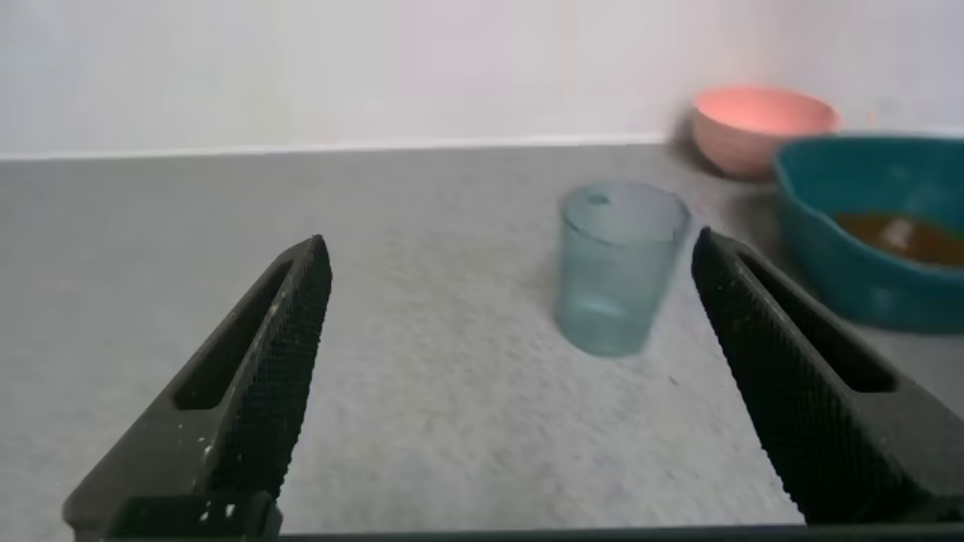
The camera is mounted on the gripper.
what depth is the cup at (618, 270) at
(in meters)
approx. 0.315 m

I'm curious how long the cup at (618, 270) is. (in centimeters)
approx. 13.1 cm

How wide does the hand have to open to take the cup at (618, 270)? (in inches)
approx. 3.0 in

